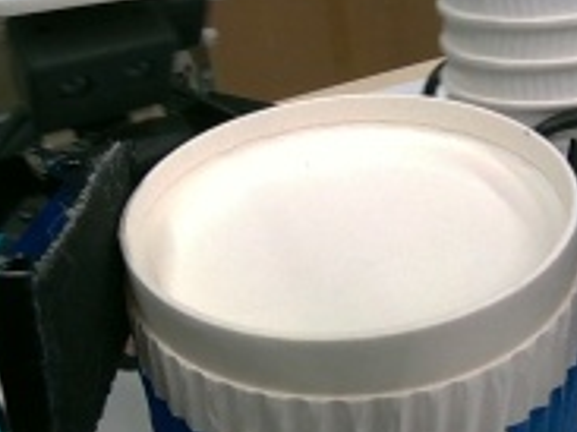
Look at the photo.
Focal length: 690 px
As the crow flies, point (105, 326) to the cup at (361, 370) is 3.8 centimeters.
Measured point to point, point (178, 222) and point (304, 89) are 194.7 centimeters apart.
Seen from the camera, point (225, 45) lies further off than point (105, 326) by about 182.5 centimeters.
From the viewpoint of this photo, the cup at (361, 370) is 7.4 centimeters away.
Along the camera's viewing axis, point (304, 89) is 201.2 centimeters out.
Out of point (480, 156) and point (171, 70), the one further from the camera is point (171, 70).
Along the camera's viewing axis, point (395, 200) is 10.2 centimeters out.
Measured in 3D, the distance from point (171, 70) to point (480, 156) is 10.8 centimeters.
